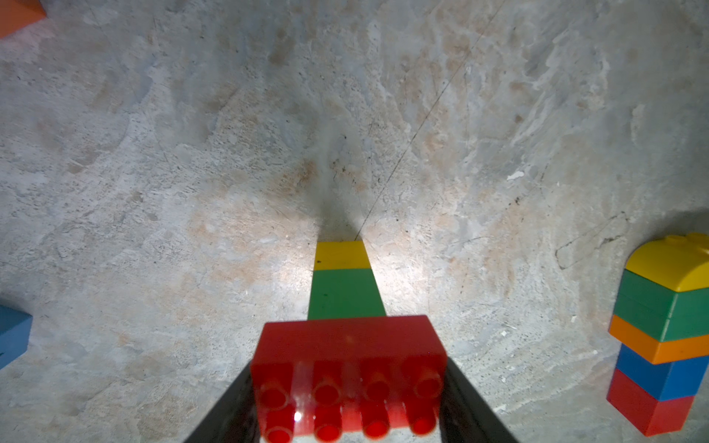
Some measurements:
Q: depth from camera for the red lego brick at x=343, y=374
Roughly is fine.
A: 0.08 metres
